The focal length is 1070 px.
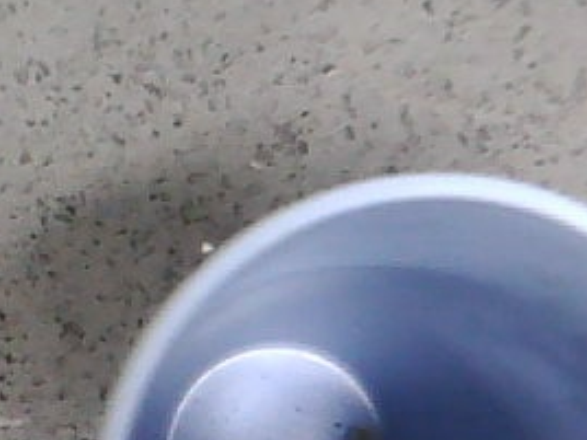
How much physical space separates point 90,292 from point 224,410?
3.7 centimetres

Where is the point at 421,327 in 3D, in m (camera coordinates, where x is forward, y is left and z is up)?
(0.181, -0.021, -0.018)

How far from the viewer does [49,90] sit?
223mm

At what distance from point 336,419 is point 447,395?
1.45 inches

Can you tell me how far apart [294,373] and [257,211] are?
3.5 centimetres

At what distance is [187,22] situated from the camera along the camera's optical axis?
0.757 feet

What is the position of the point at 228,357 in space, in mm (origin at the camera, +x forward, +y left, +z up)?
(218, 13, -28)

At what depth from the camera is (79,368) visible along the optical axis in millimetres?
215

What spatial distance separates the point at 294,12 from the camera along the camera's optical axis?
0.774ft

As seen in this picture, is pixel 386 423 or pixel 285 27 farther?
pixel 285 27

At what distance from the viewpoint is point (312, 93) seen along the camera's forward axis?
23.4cm

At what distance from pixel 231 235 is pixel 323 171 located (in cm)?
2.4

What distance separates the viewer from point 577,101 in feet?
0.804

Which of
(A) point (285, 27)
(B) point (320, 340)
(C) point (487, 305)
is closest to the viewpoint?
(C) point (487, 305)

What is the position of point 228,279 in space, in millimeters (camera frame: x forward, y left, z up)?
(119, 7, -7)

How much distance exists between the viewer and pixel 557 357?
15.4cm

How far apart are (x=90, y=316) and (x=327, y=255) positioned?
0.265 feet

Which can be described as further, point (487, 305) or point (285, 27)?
point (285, 27)

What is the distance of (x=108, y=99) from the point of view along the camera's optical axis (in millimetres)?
225

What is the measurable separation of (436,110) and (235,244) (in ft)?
0.423

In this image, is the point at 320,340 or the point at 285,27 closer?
the point at 320,340

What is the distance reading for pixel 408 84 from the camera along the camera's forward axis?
0.238 m

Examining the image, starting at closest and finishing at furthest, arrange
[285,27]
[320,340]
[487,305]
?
[487,305], [320,340], [285,27]
